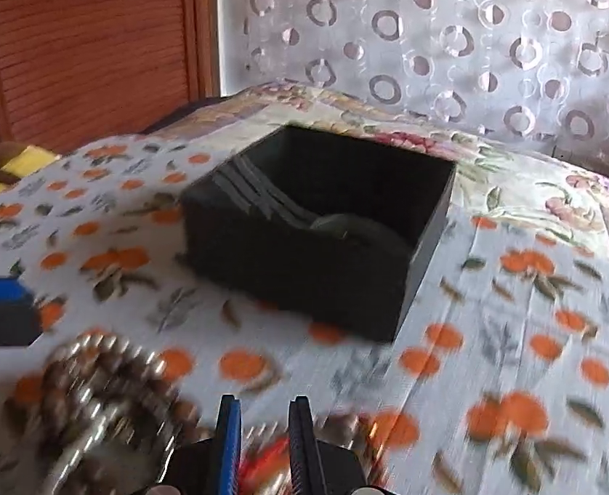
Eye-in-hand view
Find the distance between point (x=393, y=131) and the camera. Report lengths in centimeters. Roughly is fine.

127 centimeters

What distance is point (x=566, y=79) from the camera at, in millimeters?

1647 millimeters

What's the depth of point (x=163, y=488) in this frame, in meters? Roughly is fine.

0.07 meters

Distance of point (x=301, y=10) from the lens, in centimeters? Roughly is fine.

199 centimeters

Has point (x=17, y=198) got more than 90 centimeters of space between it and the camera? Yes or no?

no

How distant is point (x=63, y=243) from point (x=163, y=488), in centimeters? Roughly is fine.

27 centimeters

